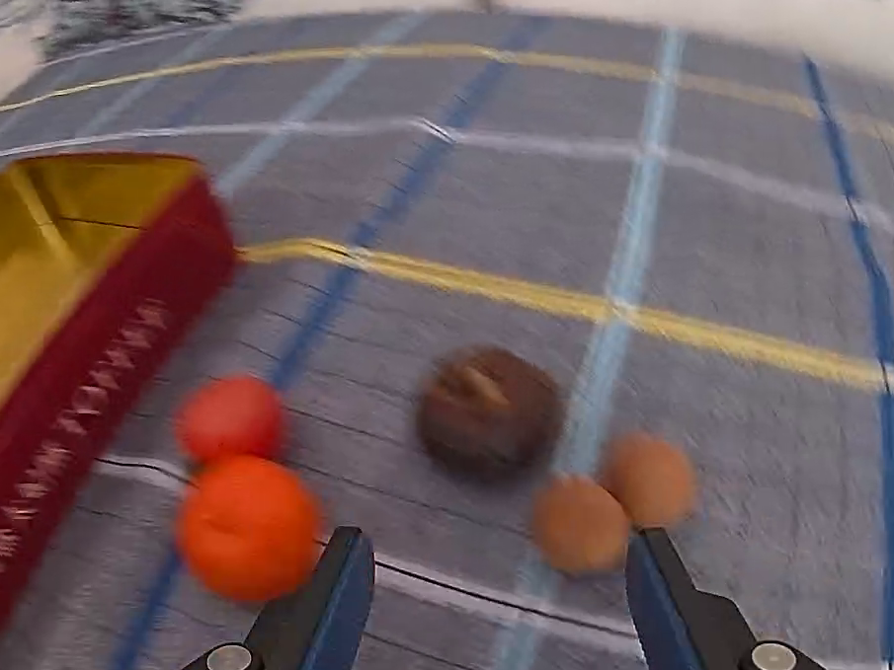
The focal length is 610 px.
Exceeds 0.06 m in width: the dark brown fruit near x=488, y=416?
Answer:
No.
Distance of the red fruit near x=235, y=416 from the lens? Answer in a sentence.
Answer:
The depth of the red fruit near x=235, y=416 is 0.159 m.
